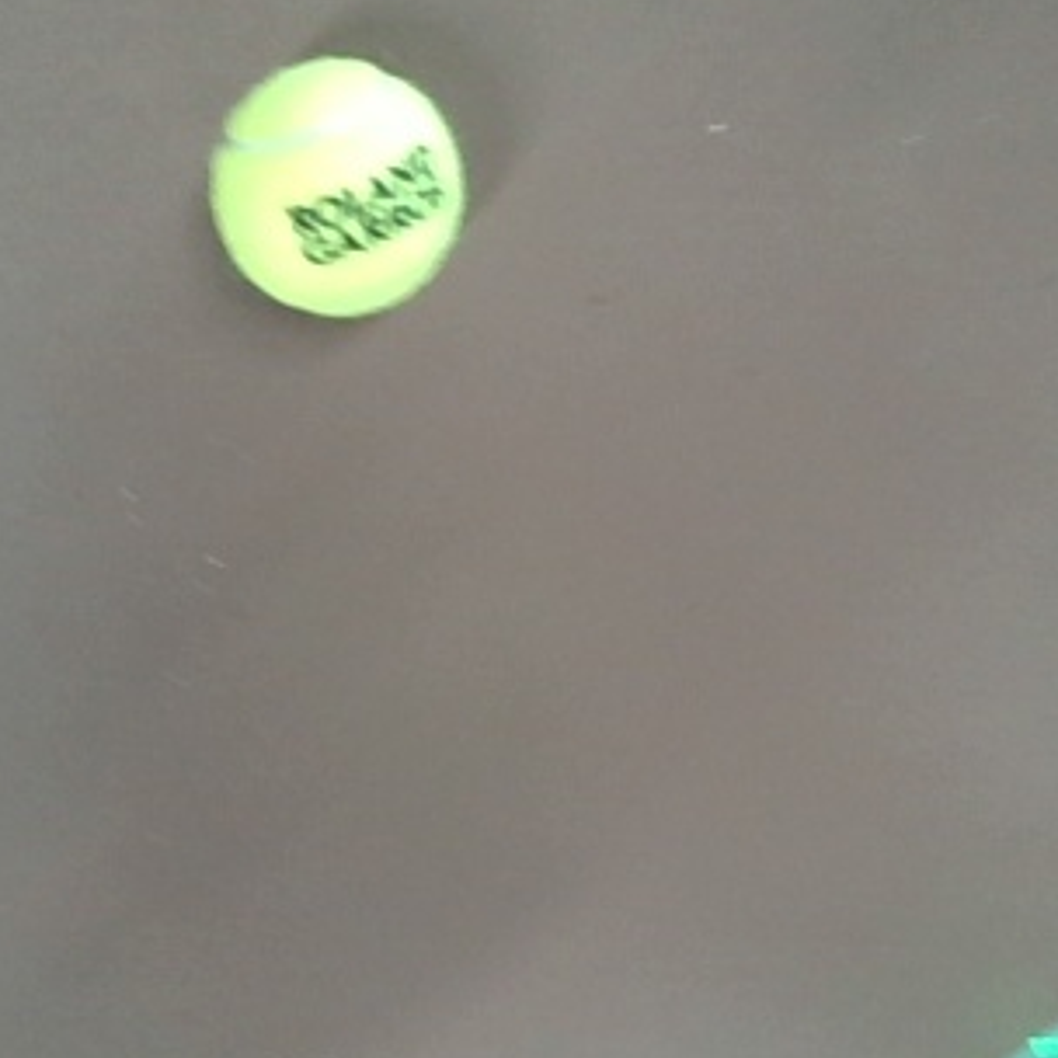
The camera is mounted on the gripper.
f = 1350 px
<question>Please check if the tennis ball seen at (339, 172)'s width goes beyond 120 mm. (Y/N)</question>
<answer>N</answer>
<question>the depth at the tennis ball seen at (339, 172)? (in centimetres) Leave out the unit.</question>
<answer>34.4</answer>
